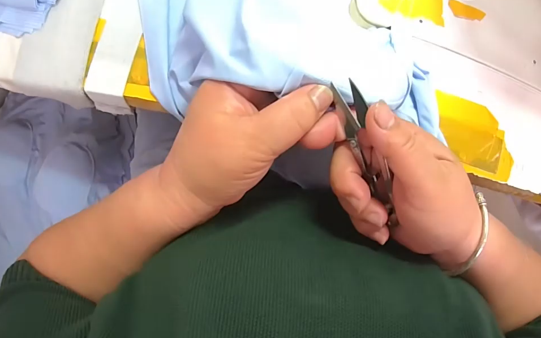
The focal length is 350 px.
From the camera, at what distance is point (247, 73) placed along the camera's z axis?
0.607 feet

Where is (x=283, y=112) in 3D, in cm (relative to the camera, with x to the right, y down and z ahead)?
(0.7, -3.0, 18.6)

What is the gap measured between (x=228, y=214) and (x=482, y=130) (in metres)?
0.237

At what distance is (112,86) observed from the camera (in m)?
0.261

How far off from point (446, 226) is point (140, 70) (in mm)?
251

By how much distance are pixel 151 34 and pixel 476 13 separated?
30.7 centimetres

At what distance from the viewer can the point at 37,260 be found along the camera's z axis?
0.232 metres

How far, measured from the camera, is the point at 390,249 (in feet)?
0.729

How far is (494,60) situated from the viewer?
27.7 centimetres

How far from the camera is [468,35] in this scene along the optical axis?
273 mm

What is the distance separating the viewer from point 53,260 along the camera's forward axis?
0.228m

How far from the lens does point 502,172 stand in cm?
28.1

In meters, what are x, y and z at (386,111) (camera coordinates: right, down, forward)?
(0.063, -0.031, 0.179)

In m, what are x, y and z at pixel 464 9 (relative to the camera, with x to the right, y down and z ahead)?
(0.193, -0.151, 0.272)

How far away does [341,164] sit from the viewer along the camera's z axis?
0.686ft
